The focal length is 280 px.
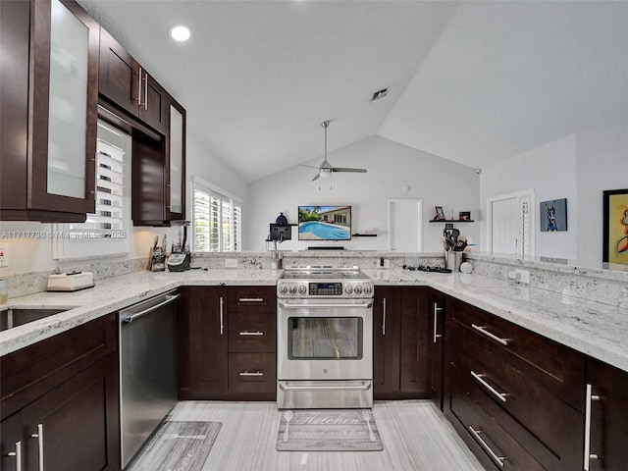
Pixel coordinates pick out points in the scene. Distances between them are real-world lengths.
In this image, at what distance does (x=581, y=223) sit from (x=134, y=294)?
5.02m

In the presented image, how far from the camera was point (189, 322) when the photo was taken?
6.67 ft

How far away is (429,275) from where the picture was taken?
7.43ft

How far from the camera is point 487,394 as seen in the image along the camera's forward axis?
139cm

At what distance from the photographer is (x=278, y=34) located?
2.04m

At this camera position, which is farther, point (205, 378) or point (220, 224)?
point (220, 224)

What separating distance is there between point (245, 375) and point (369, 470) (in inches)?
39.4

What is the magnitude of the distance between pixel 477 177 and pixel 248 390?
649 centimetres

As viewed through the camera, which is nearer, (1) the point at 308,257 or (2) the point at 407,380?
(2) the point at 407,380

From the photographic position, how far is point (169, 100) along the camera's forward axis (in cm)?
220

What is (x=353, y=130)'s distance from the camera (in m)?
5.41

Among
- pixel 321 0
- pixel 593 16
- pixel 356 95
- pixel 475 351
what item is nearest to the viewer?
pixel 475 351

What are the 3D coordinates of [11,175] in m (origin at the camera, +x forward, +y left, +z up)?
(1.08, 1.17, 0.23)

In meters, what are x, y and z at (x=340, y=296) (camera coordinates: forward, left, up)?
(2.01, -0.19, -0.44)

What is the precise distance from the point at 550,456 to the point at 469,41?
342cm

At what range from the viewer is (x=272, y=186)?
6430 millimetres

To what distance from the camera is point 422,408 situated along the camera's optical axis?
6.69 feet

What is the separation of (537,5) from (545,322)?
2.66 metres

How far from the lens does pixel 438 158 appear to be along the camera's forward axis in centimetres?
640

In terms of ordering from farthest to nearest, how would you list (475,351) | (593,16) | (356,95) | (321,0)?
(356,95) → (593,16) → (321,0) → (475,351)

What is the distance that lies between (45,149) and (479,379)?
228 centimetres

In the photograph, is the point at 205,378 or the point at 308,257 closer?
the point at 205,378

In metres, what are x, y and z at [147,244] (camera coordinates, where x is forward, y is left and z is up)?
(2.51, 1.49, -0.08)
